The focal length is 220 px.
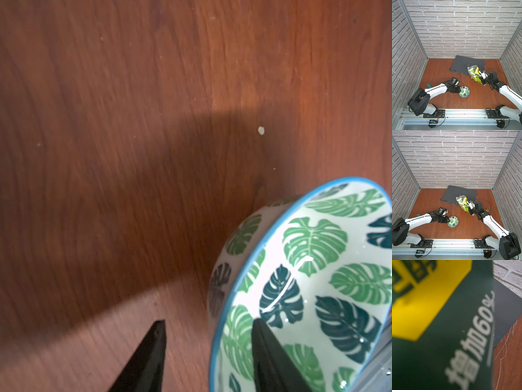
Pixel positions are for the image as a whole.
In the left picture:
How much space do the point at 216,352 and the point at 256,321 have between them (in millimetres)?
26

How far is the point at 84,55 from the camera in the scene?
88 mm

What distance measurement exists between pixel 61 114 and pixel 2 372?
0.331 ft

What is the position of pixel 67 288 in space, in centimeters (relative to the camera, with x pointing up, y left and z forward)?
(-3.8, 5.5, 9.8)

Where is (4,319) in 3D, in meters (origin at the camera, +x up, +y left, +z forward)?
(-0.046, 0.075, 0.091)

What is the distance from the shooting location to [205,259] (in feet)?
0.414

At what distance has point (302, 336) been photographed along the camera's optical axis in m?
0.131

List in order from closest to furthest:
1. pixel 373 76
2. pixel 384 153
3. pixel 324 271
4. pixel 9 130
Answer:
pixel 9 130, pixel 324 271, pixel 373 76, pixel 384 153

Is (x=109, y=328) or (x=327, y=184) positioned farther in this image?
(x=109, y=328)

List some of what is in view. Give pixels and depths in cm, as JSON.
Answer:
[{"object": "reddish-brown wooden tabletop", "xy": [71, 136], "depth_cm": 9.0}, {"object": "small round white breakfast bowl", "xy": [326, 258], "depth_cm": 13.4}]

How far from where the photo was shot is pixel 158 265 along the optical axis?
4.49 inches

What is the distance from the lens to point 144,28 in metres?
0.094

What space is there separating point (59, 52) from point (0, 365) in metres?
0.117

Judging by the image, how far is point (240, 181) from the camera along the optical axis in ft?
0.416

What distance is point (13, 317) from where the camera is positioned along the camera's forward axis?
0.092 meters

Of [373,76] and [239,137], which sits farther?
[373,76]

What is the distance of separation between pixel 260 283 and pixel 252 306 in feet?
0.043

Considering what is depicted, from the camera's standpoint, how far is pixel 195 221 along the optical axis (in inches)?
4.67
